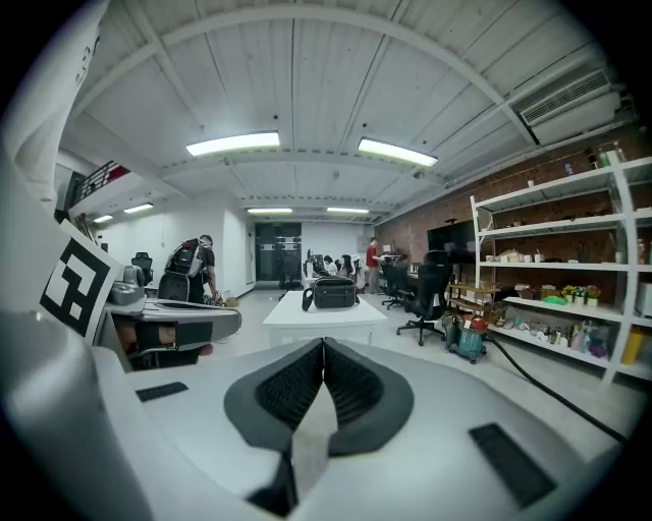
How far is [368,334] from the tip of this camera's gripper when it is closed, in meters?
0.700

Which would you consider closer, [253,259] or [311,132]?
[311,132]

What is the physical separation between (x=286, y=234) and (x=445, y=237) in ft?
14.396

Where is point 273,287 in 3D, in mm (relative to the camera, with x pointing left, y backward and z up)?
(1836, -5147, -772)

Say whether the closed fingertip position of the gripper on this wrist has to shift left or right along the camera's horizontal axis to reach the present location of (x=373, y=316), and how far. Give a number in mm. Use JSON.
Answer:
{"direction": "right", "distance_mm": 245}

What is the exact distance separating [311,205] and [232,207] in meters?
2.112

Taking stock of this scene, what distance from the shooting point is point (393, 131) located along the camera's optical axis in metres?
1.596

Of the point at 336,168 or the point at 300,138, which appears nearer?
the point at 300,138

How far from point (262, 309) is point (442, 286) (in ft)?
10.559

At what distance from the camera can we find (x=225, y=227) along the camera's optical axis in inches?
124.50

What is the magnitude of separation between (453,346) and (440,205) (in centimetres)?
299.1

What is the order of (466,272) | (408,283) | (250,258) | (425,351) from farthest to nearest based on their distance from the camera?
(250,258), (408,283), (466,272), (425,351)

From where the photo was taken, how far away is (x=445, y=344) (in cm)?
146.1

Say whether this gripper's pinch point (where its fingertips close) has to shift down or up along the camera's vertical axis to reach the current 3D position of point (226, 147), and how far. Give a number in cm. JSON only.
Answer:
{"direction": "up", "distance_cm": 142.4}

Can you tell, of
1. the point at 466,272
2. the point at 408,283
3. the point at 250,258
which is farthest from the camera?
the point at 250,258

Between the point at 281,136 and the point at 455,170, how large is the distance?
314.2 cm

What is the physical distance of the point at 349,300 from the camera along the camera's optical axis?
0.876 metres

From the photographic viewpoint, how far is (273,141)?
1.396 m

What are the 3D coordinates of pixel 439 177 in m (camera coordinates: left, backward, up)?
(-2.375, -2.510, 1.845)

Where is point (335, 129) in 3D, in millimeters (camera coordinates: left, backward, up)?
(-128, -1654, 1826)

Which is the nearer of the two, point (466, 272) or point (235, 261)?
point (466, 272)

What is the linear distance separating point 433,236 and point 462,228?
677mm

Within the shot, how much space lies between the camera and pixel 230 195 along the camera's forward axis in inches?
129.96

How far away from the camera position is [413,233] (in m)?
3.842

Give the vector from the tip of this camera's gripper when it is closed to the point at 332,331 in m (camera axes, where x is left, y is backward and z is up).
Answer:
(-0.037, -0.569, -0.253)

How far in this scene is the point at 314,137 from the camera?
180.7 cm

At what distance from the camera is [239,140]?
1.280m
